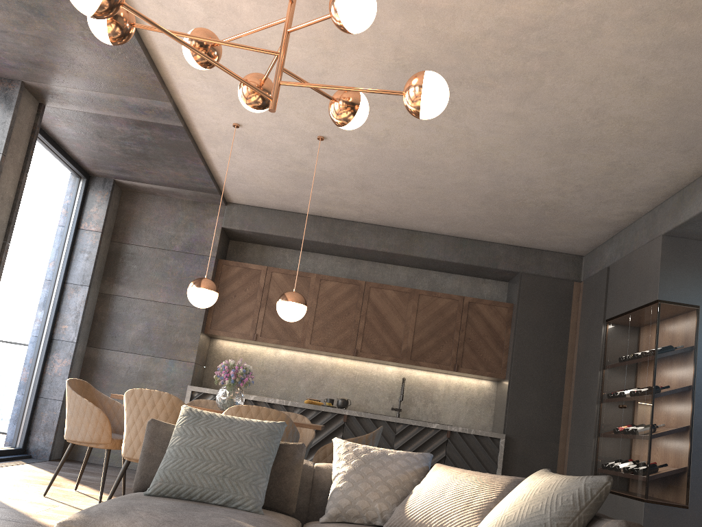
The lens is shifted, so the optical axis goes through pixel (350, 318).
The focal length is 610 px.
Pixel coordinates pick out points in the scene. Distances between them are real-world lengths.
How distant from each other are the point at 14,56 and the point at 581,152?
4.19 metres

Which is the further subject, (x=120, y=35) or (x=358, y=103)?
(x=358, y=103)

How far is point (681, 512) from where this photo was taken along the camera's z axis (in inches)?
185

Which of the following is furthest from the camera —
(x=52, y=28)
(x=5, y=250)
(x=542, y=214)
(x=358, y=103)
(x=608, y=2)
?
(x=542, y=214)

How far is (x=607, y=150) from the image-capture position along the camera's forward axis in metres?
4.45

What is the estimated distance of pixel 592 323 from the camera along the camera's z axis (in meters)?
6.24

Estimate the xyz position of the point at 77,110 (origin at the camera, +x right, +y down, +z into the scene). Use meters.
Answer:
(-2.27, -1.73, 5.04)

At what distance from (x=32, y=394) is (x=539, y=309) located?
5397mm

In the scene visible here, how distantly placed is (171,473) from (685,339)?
13.9 ft

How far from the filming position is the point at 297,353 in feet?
23.2

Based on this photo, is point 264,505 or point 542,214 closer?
point 264,505

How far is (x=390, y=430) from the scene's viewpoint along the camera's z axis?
6380 millimetres

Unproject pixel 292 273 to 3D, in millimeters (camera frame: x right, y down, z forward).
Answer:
(-666, -518, 6882)

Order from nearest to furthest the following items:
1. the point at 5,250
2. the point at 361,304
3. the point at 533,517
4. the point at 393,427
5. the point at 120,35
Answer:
the point at 533,517
the point at 120,35
the point at 5,250
the point at 393,427
the point at 361,304

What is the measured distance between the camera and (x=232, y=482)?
8.67ft

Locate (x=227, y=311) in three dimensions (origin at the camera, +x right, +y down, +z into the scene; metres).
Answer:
(-1.38, -0.09, 6.80)

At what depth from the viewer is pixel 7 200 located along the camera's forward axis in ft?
15.6

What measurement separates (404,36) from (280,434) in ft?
7.79

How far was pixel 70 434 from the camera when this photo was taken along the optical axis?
430 centimetres

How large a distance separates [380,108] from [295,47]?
82 cm

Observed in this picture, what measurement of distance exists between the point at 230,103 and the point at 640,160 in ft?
10.3

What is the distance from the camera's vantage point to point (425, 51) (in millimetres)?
3626

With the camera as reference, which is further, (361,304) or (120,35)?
(361,304)
